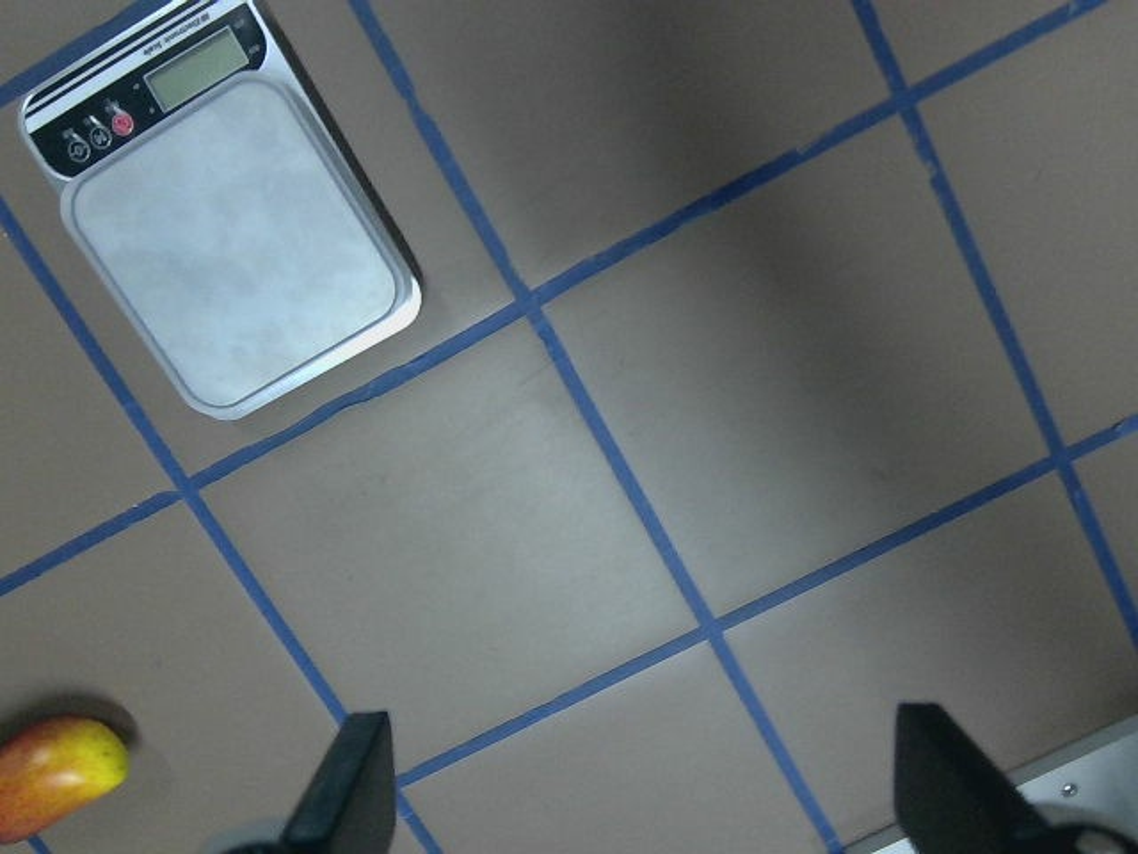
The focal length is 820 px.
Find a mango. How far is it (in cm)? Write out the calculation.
Location: (64, 760)
Endpoints: (25, 728), (72, 809)
Apparent size = sqrt((72 - 25)^2 + (809 - 728)^2) = 94 px
Real size ≈ 5.8 cm
Distance = focal length * real size / apparent size = 820 * 5.8 / 94 = 50.6 cm
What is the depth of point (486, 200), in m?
0.47
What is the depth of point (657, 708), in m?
0.54
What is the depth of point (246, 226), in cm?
43.9
